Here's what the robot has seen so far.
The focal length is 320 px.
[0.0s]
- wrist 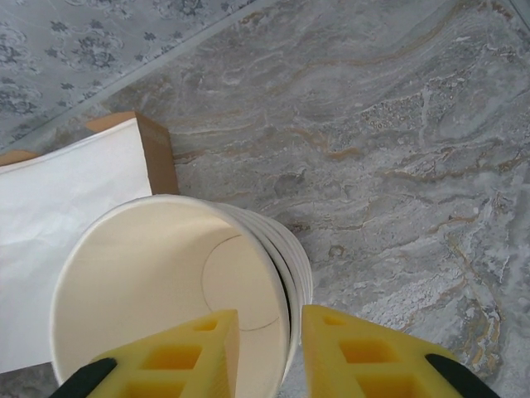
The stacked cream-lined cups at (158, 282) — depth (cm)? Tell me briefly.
Approximately 16.4 centimetres.
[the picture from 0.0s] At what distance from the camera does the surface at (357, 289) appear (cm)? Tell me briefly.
29.2 centimetres, roughly.
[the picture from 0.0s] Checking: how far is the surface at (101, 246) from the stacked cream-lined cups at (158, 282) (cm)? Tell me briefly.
Around 4.5 centimetres.
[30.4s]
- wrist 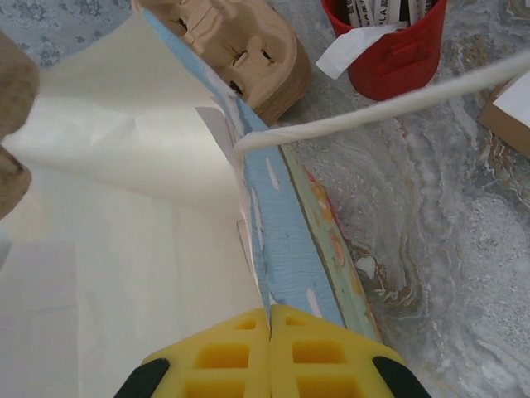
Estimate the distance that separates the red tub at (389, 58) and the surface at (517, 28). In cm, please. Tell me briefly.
Close to 15.3 centimetres.
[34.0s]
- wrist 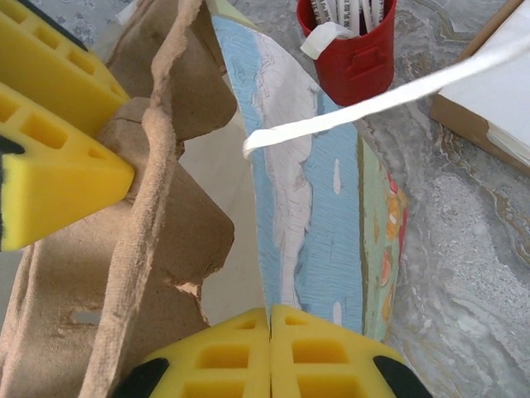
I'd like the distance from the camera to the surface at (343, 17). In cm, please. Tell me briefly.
33.9 centimetres.
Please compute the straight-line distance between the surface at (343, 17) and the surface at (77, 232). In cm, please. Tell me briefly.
Straight line: 33.9 centimetres.
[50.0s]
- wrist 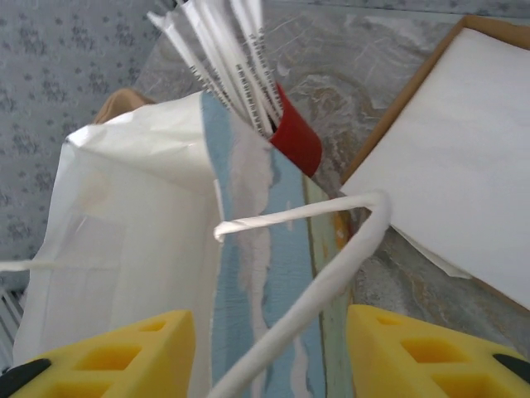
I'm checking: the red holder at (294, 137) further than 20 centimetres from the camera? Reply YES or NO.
YES.
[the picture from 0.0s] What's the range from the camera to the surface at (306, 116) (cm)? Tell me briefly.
It's about 32.0 centimetres away.
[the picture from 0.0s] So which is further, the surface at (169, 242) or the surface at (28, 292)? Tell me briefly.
The surface at (28, 292) sits farther back.
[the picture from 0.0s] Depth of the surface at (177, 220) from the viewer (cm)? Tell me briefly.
Roughly 14.6 centimetres.
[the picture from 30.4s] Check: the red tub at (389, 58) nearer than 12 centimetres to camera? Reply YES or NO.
NO.
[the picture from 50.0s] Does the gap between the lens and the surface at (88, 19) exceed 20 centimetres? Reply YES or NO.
YES.
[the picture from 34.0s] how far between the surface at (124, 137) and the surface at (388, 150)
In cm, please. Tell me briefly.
~32.6 centimetres
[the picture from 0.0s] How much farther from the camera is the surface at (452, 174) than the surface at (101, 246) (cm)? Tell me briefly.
My estimate is 15.6 centimetres.
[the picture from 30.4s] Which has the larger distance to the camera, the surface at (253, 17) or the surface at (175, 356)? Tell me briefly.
Looks like the surface at (253, 17).
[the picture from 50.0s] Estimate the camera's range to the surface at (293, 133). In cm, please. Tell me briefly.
It's about 34.1 centimetres away.
